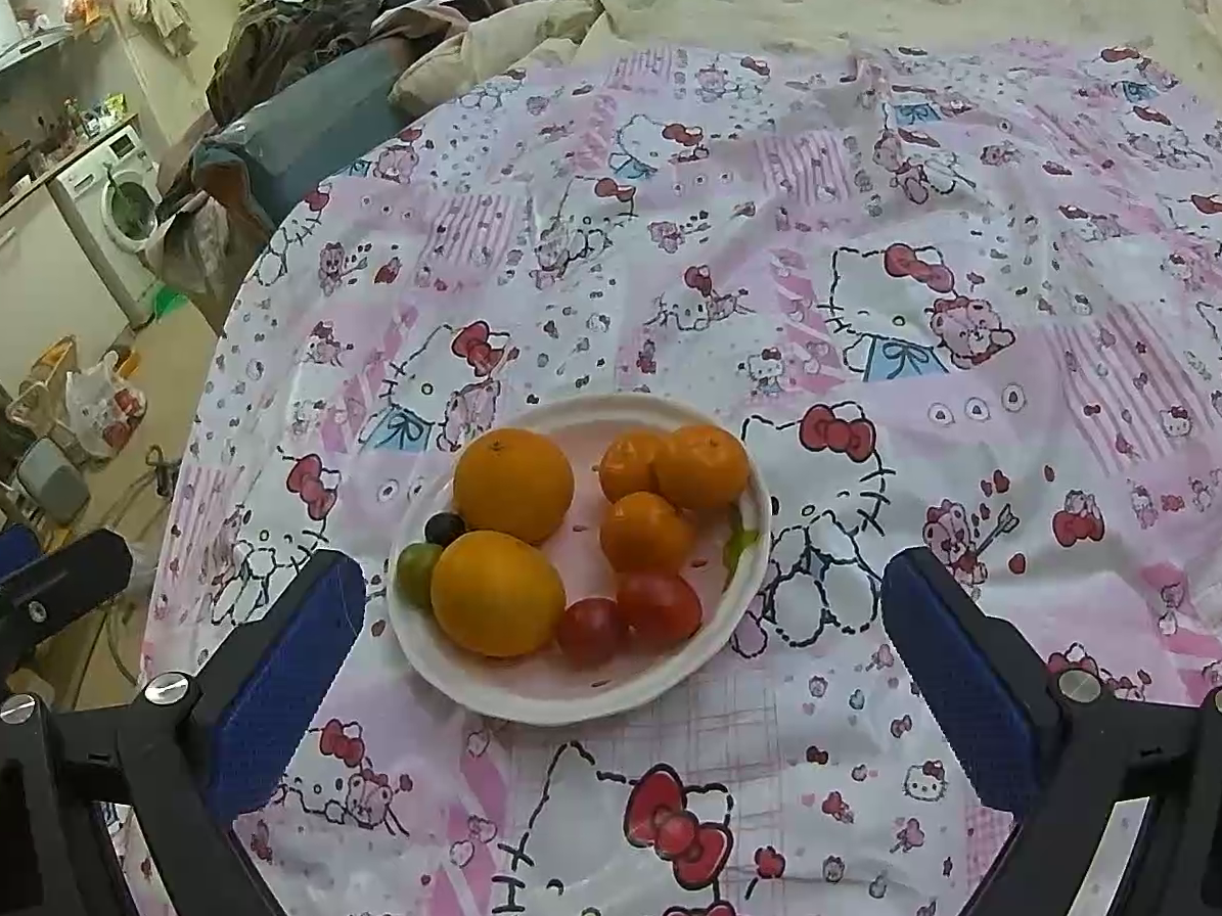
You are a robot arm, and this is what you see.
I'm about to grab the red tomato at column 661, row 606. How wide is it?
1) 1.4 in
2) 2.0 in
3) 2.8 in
1) 1.4 in
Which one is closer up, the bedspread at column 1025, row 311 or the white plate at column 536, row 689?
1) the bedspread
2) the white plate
2) the white plate
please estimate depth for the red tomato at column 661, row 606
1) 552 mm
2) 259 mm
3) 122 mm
2) 259 mm
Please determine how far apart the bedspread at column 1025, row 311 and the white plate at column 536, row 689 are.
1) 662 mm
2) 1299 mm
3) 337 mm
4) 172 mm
3) 337 mm
